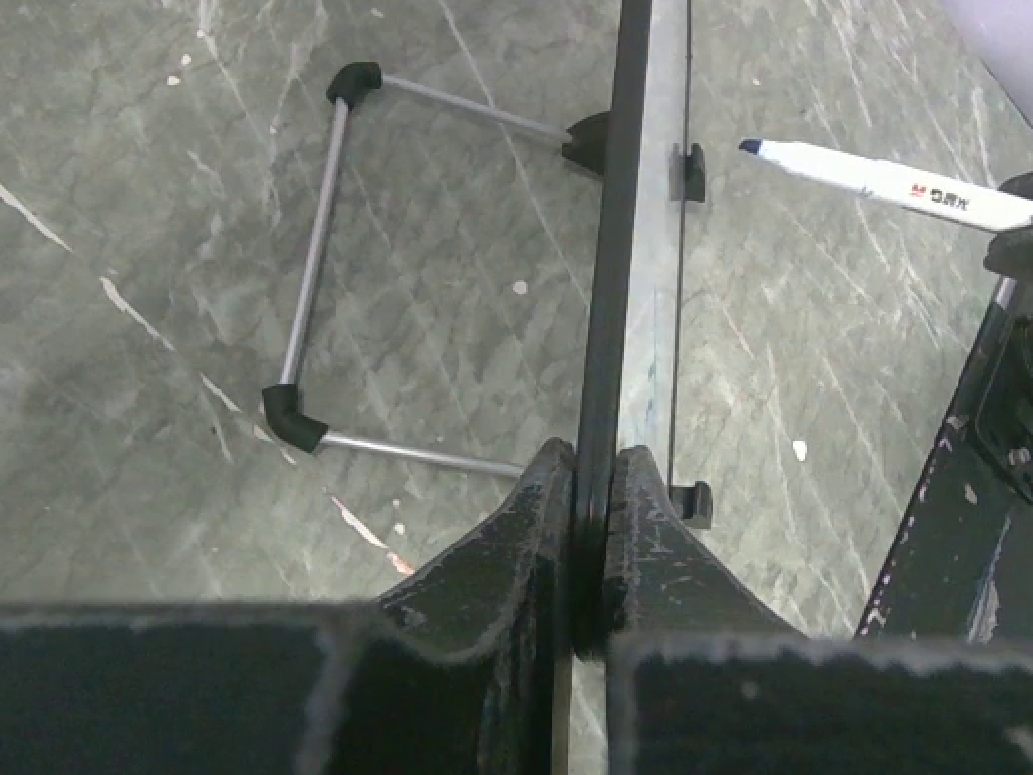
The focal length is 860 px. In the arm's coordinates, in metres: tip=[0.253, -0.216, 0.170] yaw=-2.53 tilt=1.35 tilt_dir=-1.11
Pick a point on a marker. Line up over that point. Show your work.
Marker: pixel (932, 195)
Where the gripper would land: (336, 586)
Offset right in the picture ≈ 0.079 m
Offset up in the picture ≈ 0.076 m
Picture right, in the arm's axes = (cos(yaw), sin(yaw)) = (cos(-2.53), sin(-2.53)) = (-0.819, -0.574)
Picture up, in the arm's axes = (-sin(yaw), cos(yaw)) = (0.574, -0.819)
Move = offset right × picture right + offset up × picture up = 0.079 × (-0.819, -0.574) + 0.076 × (0.574, -0.819) = (-0.021, -0.108) m
Goal = tip + move = (0.253, -0.216) + (-0.021, -0.108) = (0.232, -0.324) m
Distance to move = √((-0.021)² + (-0.108)²) = 0.110 m
Lined up before moving (within 0.02 m)? 0.110 ≥ 0.02, so no
